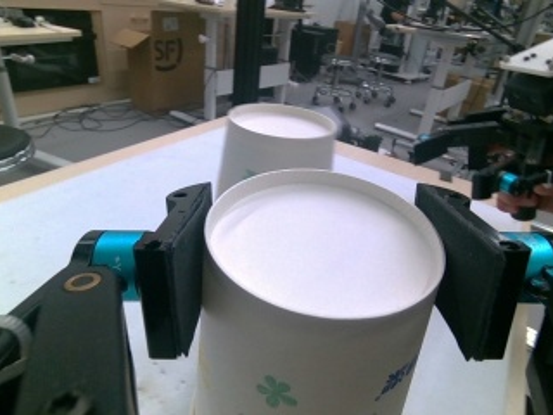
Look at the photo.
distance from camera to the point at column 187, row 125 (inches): 97
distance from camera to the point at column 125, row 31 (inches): 97
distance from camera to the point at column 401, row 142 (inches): 102
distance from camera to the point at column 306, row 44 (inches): 148
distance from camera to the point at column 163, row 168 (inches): 21
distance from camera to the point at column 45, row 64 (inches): 92
